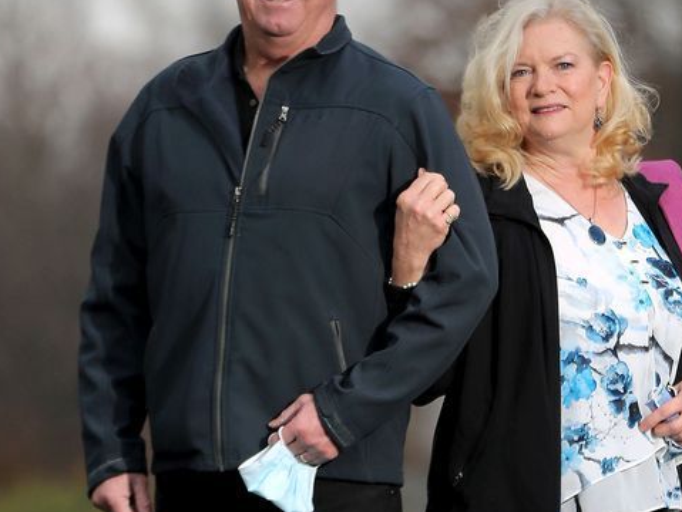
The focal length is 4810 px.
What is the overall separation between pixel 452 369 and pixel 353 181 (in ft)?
1.81

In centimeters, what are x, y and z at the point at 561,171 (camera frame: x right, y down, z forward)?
(43, -16, 930)

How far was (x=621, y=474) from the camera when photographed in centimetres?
894

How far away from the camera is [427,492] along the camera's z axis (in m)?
9.15

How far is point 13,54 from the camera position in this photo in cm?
7890

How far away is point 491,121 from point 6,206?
174ft

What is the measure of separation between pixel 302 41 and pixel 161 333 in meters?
0.60

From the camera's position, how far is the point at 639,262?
915cm

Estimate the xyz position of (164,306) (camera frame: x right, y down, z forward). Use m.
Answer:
(-0.32, 0.09, 8.67)

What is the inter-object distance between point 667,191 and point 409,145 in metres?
1.03

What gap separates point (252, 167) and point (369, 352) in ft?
1.29

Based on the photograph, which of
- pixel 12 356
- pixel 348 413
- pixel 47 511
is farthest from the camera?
pixel 12 356

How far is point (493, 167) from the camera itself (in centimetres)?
915

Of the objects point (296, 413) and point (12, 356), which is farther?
point (12, 356)

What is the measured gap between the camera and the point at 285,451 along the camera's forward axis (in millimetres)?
8341

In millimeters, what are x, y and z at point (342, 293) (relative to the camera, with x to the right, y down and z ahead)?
(3, 67, 8508)

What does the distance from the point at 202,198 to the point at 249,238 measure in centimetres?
16

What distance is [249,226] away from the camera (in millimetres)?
8520

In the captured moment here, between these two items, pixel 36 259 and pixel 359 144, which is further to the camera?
pixel 36 259

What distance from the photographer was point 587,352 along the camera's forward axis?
894cm

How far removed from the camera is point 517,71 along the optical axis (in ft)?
30.4

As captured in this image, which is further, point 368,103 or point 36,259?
point 36,259

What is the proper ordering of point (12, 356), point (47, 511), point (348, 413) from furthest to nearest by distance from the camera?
point (12, 356) → point (47, 511) → point (348, 413)
